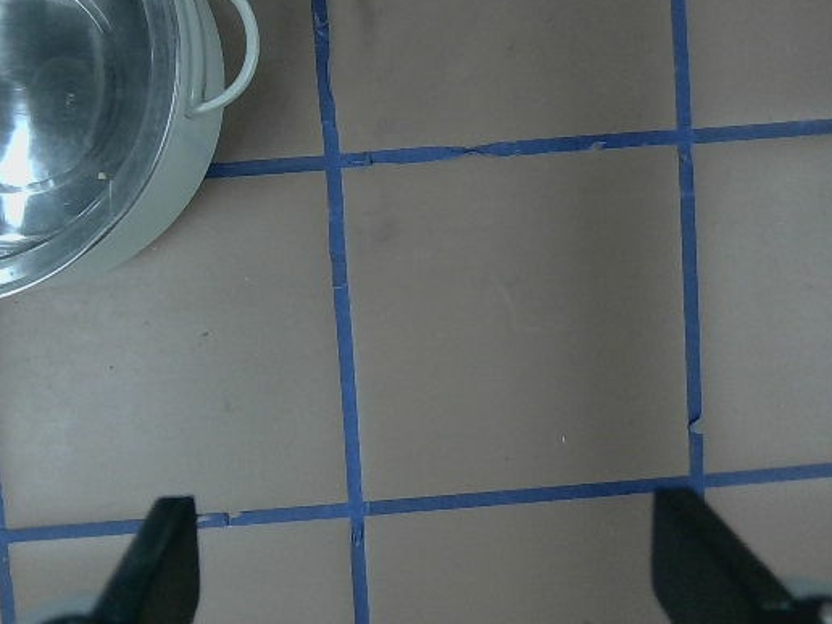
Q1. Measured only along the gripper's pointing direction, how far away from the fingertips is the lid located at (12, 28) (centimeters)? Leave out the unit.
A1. 26.0

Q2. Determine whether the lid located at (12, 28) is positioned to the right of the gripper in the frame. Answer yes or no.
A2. no

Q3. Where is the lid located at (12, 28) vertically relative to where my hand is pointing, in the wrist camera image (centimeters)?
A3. up by 14.2

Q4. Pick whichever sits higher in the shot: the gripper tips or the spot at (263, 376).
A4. the spot at (263, 376)

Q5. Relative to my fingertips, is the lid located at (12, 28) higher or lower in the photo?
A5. higher

